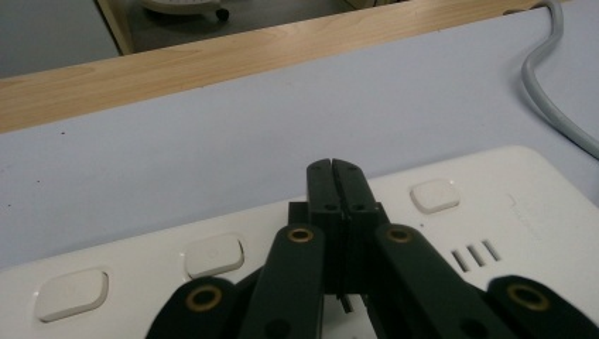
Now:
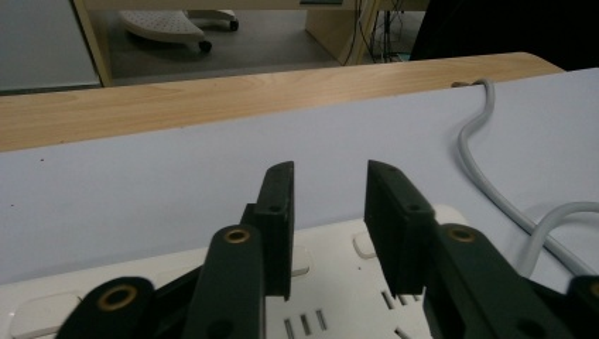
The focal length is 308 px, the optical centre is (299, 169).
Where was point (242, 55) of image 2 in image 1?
[261, 20]
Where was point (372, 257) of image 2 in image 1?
[437, 211]
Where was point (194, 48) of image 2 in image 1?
[211, 18]
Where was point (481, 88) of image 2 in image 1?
[543, 11]
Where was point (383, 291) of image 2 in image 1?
[454, 251]
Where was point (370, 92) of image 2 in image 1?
[408, 31]
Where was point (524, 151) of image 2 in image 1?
out of view
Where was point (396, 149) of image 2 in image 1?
[446, 89]
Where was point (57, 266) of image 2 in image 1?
[87, 240]
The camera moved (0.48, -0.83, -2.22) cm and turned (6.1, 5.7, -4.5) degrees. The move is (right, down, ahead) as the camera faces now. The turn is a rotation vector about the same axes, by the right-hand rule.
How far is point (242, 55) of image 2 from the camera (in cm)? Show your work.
In image 1: (261, 20)
Lens distortion: small
With the camera's turn undone = (261, 20) rotated by (-6.1, -5.7, 4.5) degrees = (242, 53)
Parallax in y = 53 - 55 = -2 px, too small to triangulate
Depth by eye ~ 167.4 cm
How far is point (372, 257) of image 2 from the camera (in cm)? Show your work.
In image 1: (437, 211)
Lens distortion: small
With the camera's turn undone = (437, 211) rotated by (-6.1, -5.7, 4.5) degrees = (399, 252)
Parallax in x = 399 - 372 = 27 px
Pixels from centre = 399 - 299 = 100 px
Depth = (focal length * move right - pixels from centre * move ahead) / parallax = (308 * 0.48 - 100 * (-2.22)) / 27 = (147.84 - (-222)) / 27 = 369.84 / 27 = 13.7 cm
